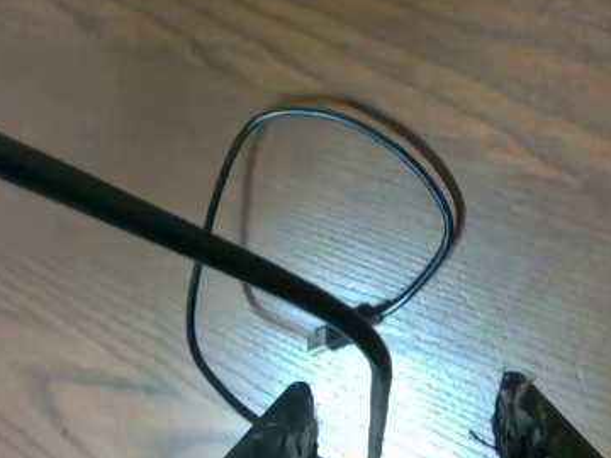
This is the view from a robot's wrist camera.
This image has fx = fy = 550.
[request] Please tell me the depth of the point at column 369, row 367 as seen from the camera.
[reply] Roughly 10.9 inches.
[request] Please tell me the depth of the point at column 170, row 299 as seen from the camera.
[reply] Roughly 12.8 inches.
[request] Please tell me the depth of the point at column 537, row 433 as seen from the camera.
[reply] Roughly 2.7 inches.
